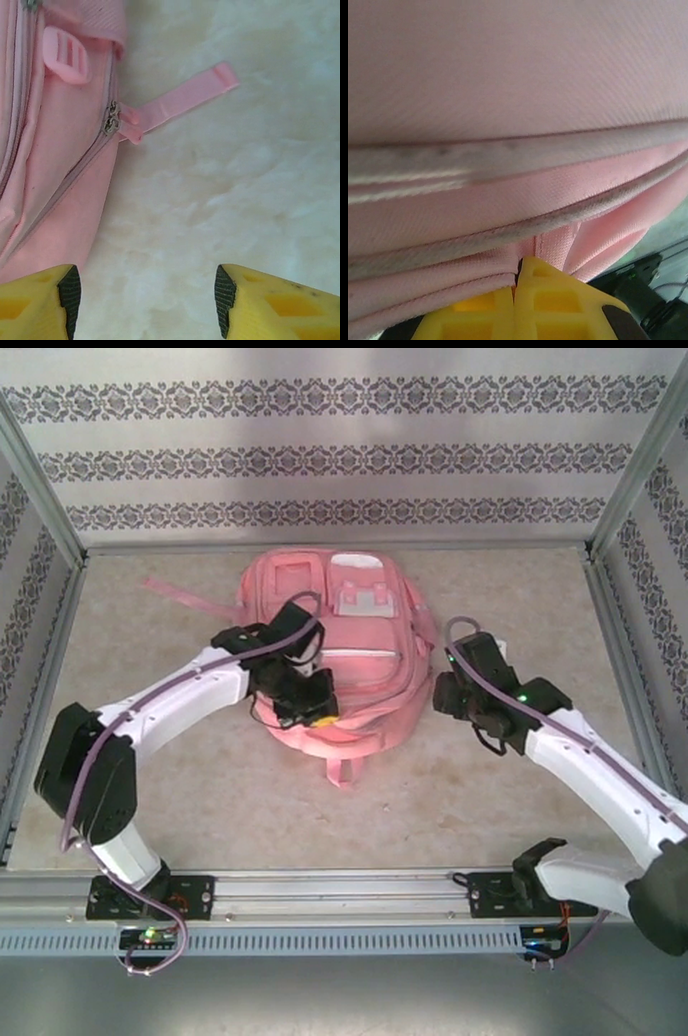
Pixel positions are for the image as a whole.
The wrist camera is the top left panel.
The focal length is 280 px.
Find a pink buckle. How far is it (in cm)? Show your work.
Position in the image: (67, 56)
Endpoints: (63, 30), (66, 82)
Span in the image = √((66 - 63)² + (82 - 30)²) = 52 px
True span ≈ 2.9 cm
Depth = focal length × true span / span in the image = 280 × 2.9 / 52 = 15.6 cm
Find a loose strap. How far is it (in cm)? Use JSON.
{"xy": [185, 102], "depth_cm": 25.7}
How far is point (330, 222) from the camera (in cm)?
22.3
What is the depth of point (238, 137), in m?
0.245
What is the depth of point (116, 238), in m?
0.243
